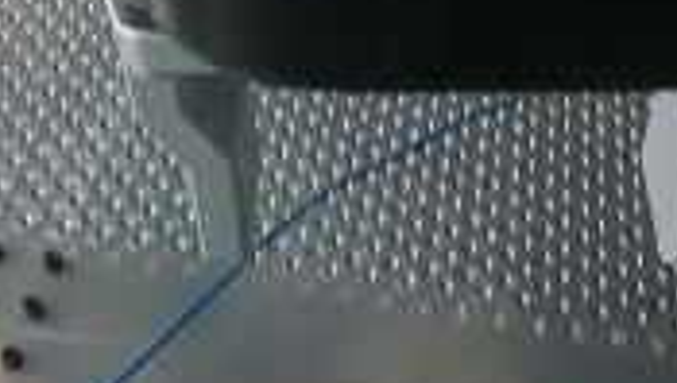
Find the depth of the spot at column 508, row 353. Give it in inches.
22.6 inches
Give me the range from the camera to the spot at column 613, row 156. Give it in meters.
0.679 meters
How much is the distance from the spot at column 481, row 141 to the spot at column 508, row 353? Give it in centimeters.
15.2 centimeters
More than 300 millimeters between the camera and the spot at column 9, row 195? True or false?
True
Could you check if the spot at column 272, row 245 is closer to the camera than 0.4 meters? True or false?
False
